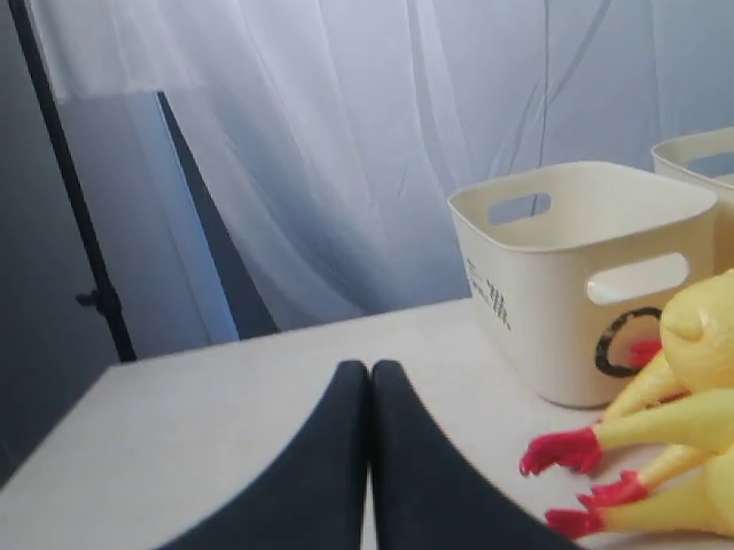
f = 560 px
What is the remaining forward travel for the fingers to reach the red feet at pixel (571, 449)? The red feet at pixel (571, 449): 15.4 cm.
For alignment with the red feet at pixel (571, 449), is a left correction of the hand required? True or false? False
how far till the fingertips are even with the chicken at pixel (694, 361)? About 20.2 cm.
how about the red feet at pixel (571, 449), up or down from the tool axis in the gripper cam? It's down.
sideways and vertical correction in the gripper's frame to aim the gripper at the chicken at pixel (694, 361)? Move 19.9 cm right and 11.5 cm down.
